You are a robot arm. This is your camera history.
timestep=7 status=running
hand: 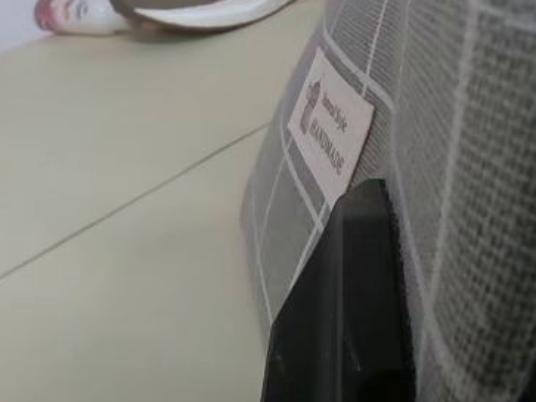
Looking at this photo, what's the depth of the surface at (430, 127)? approximately 6.4 cm
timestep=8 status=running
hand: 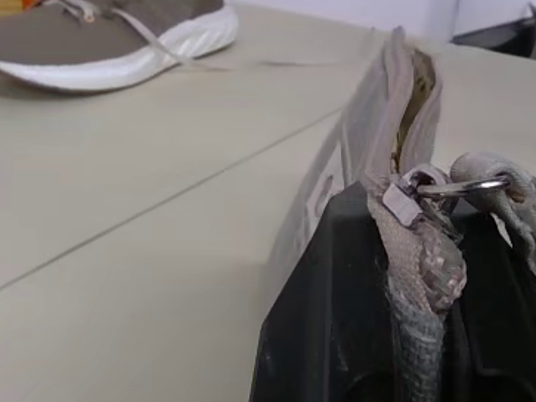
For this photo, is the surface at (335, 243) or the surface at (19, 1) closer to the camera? the surface at (335, 243)
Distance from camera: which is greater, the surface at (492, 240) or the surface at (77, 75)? the surface at (77, 75)
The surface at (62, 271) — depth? approximately 27.9 cm
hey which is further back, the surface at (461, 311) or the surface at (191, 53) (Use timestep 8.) the surface at (191, 53)
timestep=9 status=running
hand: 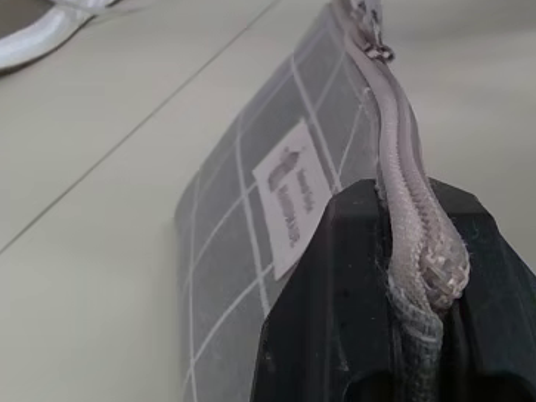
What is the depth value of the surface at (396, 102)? approximately 10.1 cm
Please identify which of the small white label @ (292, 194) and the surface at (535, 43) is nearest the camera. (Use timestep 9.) the small white label @ (292, 194)
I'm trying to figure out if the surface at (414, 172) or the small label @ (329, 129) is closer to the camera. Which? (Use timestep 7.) the surface at (414, 172)
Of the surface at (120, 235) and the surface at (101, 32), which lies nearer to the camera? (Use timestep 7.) the surface at (120, 235)
